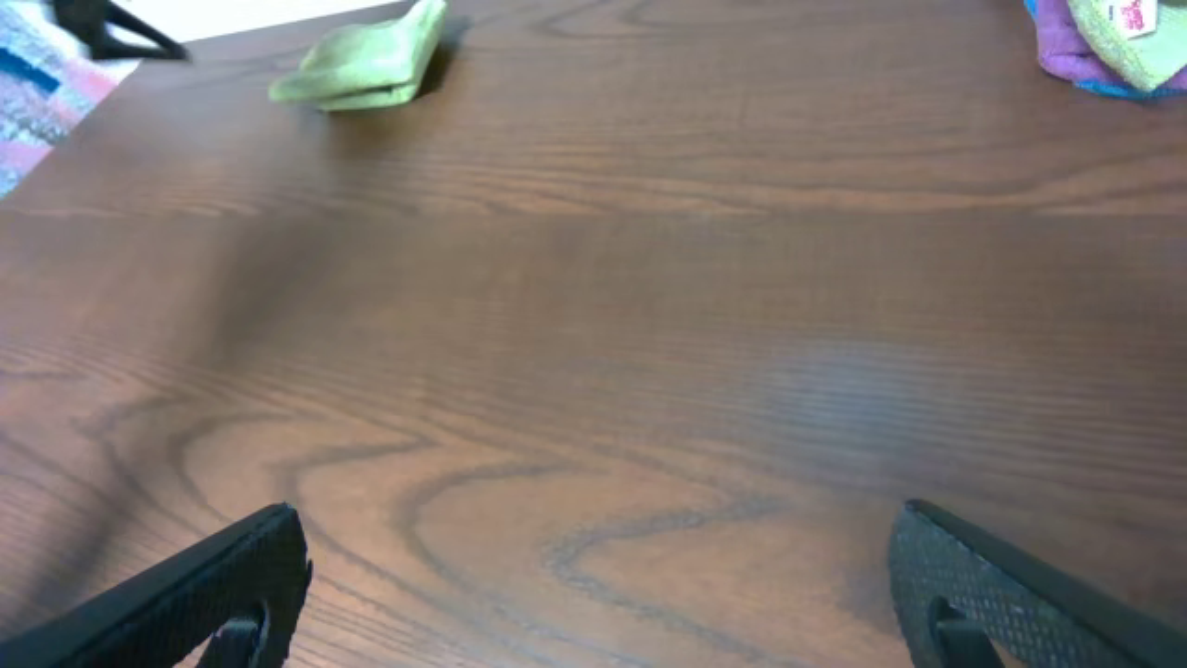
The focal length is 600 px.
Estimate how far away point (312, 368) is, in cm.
41.7
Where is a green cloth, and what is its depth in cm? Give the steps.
Pixel: (360, 73)
Edges: (272, 99), (439, 42)
Apparent size = √((439 - 272)² + (99 - 42)²) = 176 px
Physical size ≈ 17.8 cm
Distance from the camera = focal length · physical size / apparent size = 600 · 17.8 / 176 = 60.7 cm
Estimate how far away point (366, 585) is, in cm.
31.5
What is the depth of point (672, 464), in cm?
29.9
